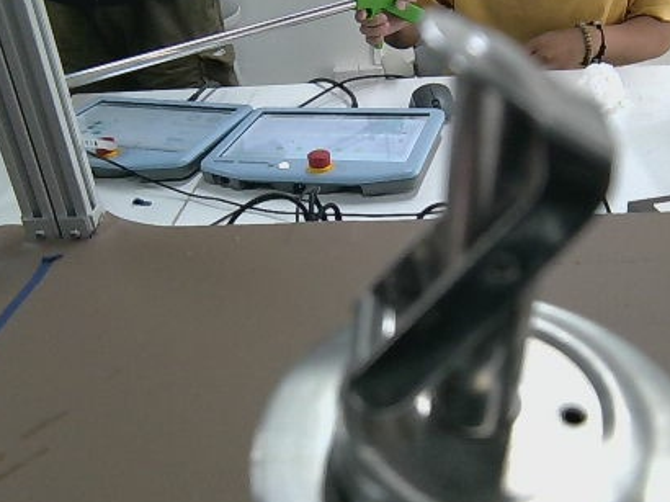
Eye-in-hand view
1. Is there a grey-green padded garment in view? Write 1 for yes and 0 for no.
0
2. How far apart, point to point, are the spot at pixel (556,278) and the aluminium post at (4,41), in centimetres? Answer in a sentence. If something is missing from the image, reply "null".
A straight line from the spot at pixel (556,278) to the aluminium post at (4,41) would be 46.9cm long.
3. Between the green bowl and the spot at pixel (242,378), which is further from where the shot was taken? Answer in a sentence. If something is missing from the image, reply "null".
null
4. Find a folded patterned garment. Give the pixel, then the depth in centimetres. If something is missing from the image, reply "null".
null
